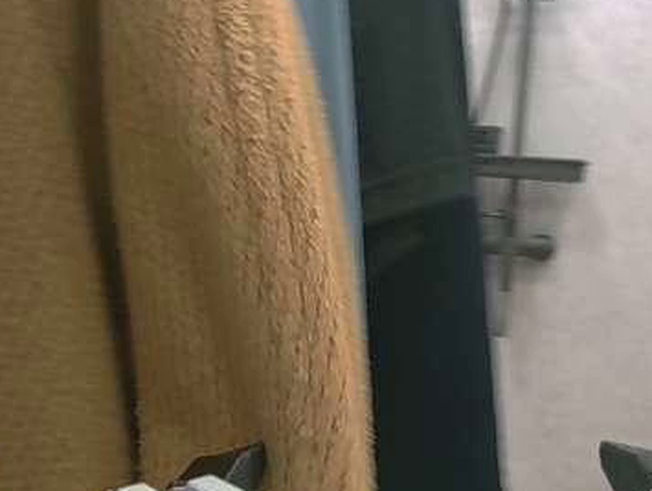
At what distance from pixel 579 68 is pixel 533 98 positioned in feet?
0.373

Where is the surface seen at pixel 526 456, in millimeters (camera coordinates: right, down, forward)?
(456, 481, 1587)

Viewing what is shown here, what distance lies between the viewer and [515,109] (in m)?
1.522

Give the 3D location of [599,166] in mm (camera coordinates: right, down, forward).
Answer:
(593, -172, 1528)

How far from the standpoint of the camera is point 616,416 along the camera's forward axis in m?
1.536

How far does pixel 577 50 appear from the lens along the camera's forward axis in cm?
153.3

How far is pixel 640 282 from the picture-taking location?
1514 millimetres

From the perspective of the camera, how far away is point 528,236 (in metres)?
1.560

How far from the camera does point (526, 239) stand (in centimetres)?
153.7

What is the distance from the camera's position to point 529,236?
1559 millimetres

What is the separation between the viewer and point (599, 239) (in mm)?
1534

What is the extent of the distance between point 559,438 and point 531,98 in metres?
0.759

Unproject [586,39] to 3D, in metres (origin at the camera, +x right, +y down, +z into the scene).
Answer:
(0.559, -0.441, 1.526)

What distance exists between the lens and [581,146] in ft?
5.043
